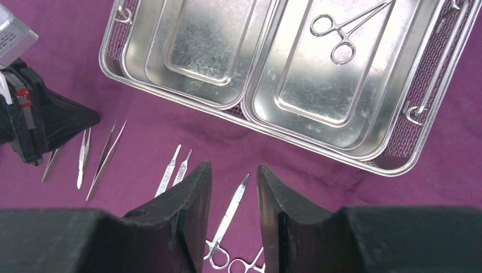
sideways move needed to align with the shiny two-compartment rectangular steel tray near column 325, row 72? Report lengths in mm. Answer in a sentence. The left/right displacement of the shiny two-compartment rectangular steel tray near column 325, row 72 relative to the tool tip is 110 millimeters to the right.
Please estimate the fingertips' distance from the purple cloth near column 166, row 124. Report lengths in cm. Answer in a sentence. The purple cloth near column 166, row 124 lies roughly 21.2 centimeters from the fingertips.
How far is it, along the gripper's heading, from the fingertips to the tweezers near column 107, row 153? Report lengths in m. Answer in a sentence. Along where the gripper points, the separation between its tips and the tweezers near column 107, row 153 is 0.128 meters.
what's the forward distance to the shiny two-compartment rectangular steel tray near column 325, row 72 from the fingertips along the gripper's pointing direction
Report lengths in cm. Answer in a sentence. The remaining forward travel before the fingers are even with the shiny two-compartment rectangular steel tray near column 325, row 72 is 17.1 centimeters.
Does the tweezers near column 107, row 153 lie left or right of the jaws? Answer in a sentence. To line up with the tweezers near column 107, row 153, the gripper must shift left.
